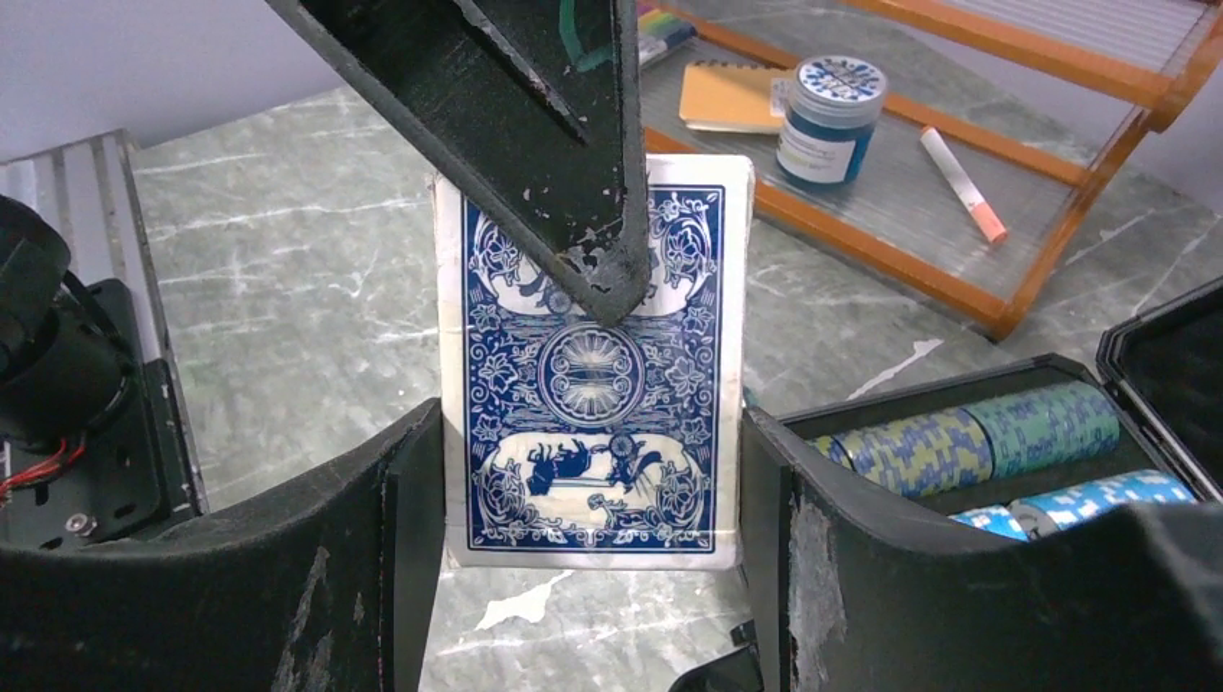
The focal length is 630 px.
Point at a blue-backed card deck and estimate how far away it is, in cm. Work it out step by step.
Pixel: (592, 410)
Opposite edges: (442, 361), (740, 361)
Apparent span = 740 - 442 = 298 px
Physical span ~ 6.4 cm
Depth = focal length * physical span / apparent span = 630 * 6.4 / 298 = 13.5 cm
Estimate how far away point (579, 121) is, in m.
0.12
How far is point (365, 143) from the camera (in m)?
0.53
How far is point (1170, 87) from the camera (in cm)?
29.0
